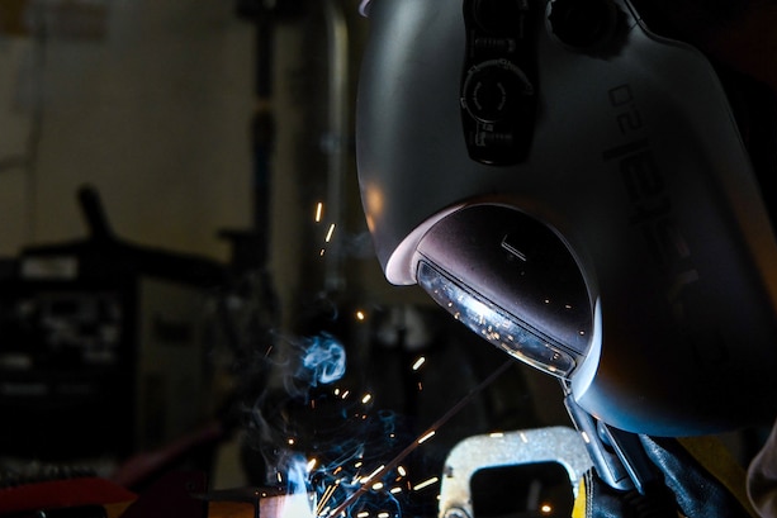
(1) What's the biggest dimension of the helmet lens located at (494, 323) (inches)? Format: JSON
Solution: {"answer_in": 4.1}
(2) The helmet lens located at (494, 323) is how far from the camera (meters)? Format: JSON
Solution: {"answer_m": 0.829}
